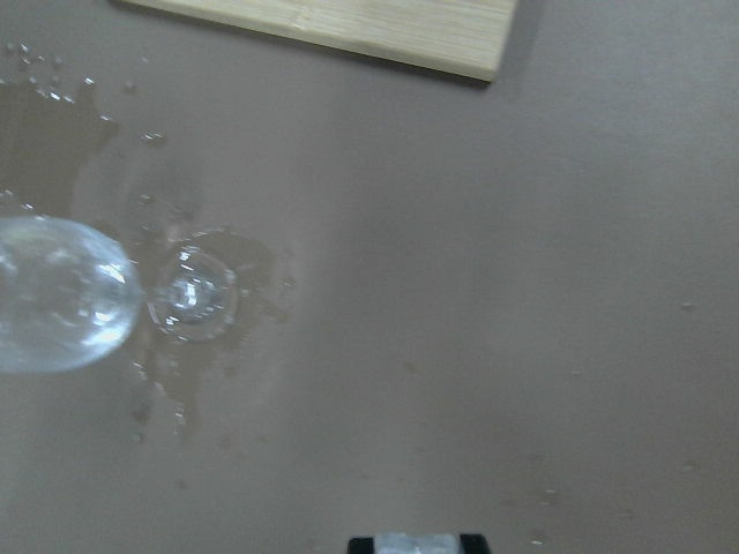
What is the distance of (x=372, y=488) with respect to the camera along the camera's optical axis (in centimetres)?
37.7

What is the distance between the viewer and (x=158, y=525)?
408 mm

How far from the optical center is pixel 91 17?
0.445 metres

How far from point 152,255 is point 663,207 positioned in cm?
37.2

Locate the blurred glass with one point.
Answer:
(51, 293)

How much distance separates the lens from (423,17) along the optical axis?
37.3 centimetres

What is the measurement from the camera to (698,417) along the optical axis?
33.9 centimetres

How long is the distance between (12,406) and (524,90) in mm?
473

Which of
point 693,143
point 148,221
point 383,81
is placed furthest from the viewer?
point 148,221

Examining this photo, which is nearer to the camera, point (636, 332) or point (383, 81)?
point (636, 332)

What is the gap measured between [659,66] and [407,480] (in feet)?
1.082

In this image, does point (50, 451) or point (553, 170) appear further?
point (50, 451)

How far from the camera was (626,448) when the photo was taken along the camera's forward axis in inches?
13.65

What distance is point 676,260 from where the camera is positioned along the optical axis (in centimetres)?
34.7

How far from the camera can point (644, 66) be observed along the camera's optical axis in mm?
357

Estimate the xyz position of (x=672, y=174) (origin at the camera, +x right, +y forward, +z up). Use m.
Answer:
(0.198, 0.350, 0.066)

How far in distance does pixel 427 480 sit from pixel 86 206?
344mm

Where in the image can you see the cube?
[416, 543]

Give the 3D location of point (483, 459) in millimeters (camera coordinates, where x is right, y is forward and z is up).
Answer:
(76, 364, -126)
